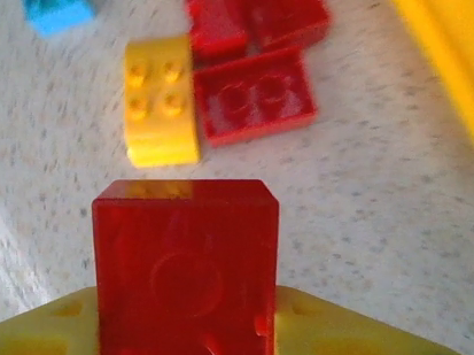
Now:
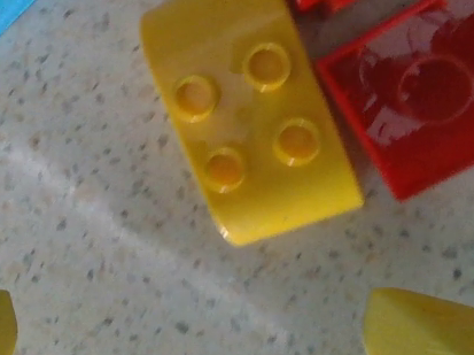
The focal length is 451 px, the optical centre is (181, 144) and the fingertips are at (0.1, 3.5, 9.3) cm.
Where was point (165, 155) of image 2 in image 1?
[114, 114]
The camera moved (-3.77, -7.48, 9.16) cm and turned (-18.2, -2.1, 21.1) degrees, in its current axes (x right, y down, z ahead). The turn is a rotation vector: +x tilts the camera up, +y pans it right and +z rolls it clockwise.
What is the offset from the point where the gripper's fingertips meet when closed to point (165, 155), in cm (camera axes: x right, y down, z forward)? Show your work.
Same point in image 1: (114, 114)
Lens distortion: small
Without the rotation = (114, 114) rotated by (18.2, 2.1, -21.1) degrees = (93, -8)
Parallax in y = -8 - 155 = -163 px
Pixels from centre = -8 - 144 = -152 px
Depth = (focal length × move down - pixels from centre × move ahead) / parallax = (451 × (-7.48) - (-152) × 9.16) / (-163) = (-3373.48 - (-1392.32)) / (-163) = -1981.16 / (-163) = 12.2 cm
Right of the camera = (x - centre x) × depth / focal length = (165 - 181) × 12.2 / 451 = -0.4 cm
Down from the camera = (y - centre y) × depth / focal length = (155 - 144) × 12.2 / 451 = 0.3 cm
From the fingertips = (right, down, depth) - fingertips = (-0.4, 0.3, 12.2) - (0.1, 3.5, 9.3) = (-0.5, -3.2, 2.9) cm
If I closed now, would that point be between the fingertips? no
